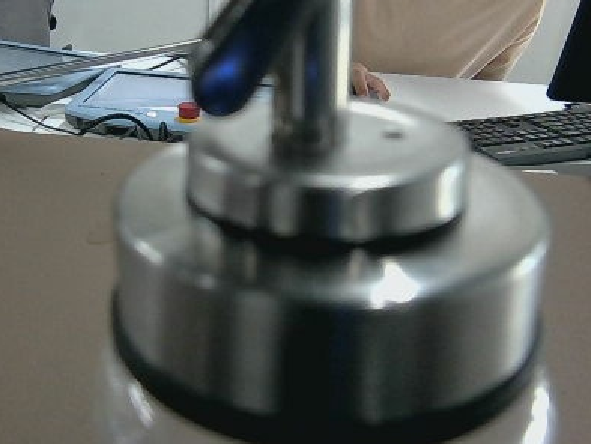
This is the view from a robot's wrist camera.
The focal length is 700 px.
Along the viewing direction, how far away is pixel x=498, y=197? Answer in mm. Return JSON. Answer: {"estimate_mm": 320}
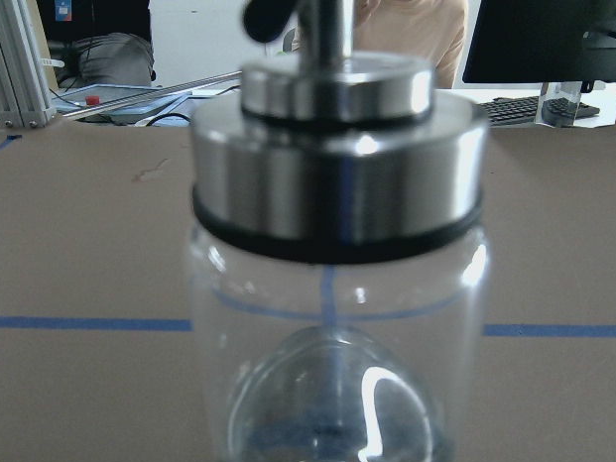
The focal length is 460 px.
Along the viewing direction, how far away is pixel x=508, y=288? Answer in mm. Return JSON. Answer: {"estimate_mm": 309}
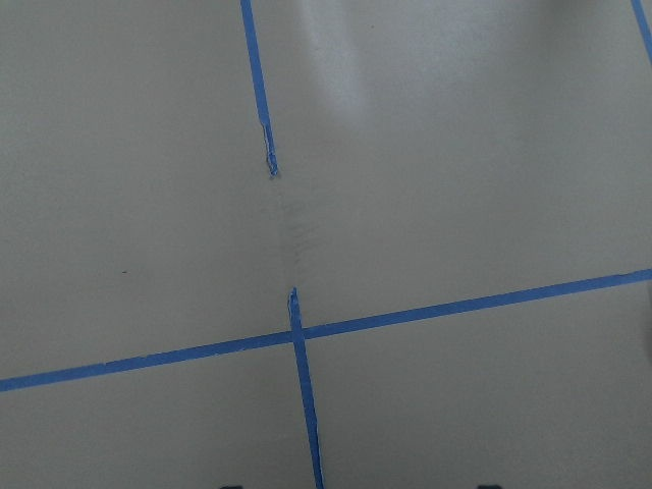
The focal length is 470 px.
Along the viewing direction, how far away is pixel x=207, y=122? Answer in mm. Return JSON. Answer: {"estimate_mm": 450}
